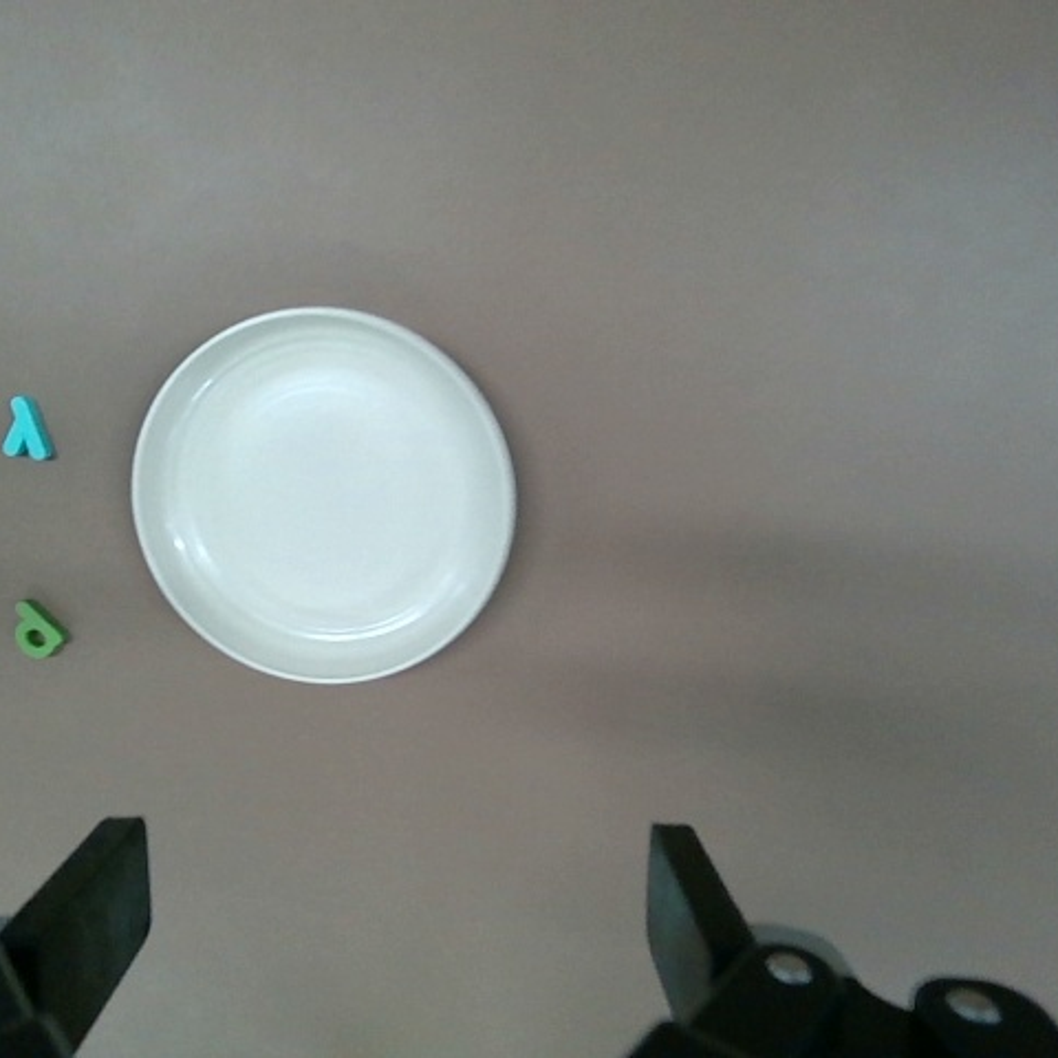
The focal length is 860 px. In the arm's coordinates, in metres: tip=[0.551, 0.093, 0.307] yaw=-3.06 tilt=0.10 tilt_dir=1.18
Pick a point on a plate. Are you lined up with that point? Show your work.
Plate: pixel (327, 479)
Going straight down, the gripper lands at: (462, 528)
Offset right in the picture ≈ -0.072 m
Offset up in the picture ≈ 0.026 m
Picture right, in the arm's axes = (cos(yaw), sin(yaw)) = (cos(-3.06), sin(-3.06)) = (-0.997, -0.082)
Picture up, in the arm's axes = (-sin(yaw), cos(yaw)) = (0.082, -0.997)
Move = offset right × picture right + offset up × picture up = -0.072 × (-0.997, -0.082) + 0.026 × (0.082, -0.997) = (0.074, -0.020) m
Target = tip + move = (0.551, 0.093) + (0.074, -0.020) = (0.625, 0.073) m
Distance to move = √(0.074² + (-0.020)²) = 0.077 m
Lined up (within 0.02 m)? 0.077 ≥ 0.02, so no
